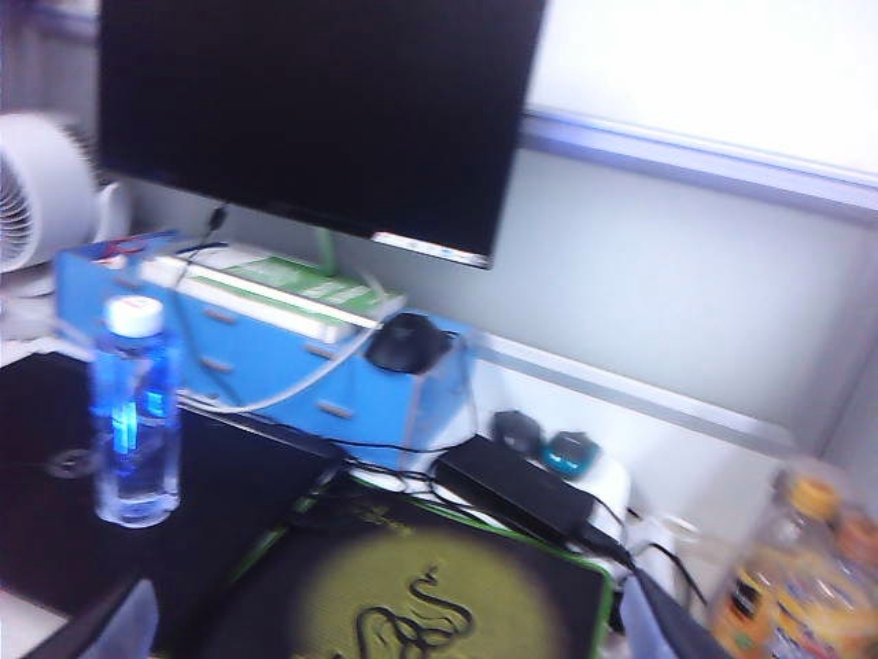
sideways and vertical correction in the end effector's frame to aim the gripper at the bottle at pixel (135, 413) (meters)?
left: 0.225 and down: 0.212

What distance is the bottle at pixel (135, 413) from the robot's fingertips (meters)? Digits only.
0.425

